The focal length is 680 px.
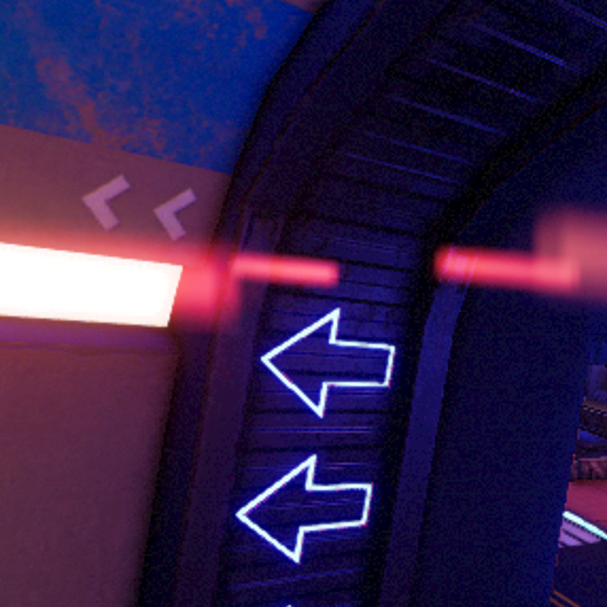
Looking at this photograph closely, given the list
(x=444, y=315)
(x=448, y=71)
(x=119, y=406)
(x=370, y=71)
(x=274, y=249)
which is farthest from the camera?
(x=444, y=315)

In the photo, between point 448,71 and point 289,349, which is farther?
point 289,349

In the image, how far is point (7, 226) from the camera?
515cm

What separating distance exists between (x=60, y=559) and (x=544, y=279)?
216 inches

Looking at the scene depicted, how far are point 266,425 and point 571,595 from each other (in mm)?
17241

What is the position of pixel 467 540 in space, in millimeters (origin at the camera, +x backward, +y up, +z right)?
(-7686, -2673, 1899)

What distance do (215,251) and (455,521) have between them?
4.15 meters

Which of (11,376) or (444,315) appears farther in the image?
(444,315)

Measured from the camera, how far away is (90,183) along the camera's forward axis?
520 centimetres

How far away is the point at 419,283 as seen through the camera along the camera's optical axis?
22.0 feet

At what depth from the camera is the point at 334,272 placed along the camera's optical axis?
6250 millimetres

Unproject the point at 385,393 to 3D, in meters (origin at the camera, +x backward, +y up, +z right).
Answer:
(-6.79, -0.89, 0.85)

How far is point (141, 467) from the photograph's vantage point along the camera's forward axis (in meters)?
6.35

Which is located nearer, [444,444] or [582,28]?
[582,28]

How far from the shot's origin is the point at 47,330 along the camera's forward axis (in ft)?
19.5

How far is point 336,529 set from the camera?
22.1 feet

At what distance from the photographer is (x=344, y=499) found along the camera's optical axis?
6746 mm

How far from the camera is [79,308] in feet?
20.4

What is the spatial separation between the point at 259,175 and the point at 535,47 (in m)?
2.23

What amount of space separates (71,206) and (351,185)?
2.22 m

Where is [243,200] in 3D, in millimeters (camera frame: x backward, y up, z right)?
(-5358, 814, -446)

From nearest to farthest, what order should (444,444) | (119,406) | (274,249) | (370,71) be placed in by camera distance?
(370,71) → (274,249) → (119,406) → (444,444)

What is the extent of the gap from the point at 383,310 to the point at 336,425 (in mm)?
1188
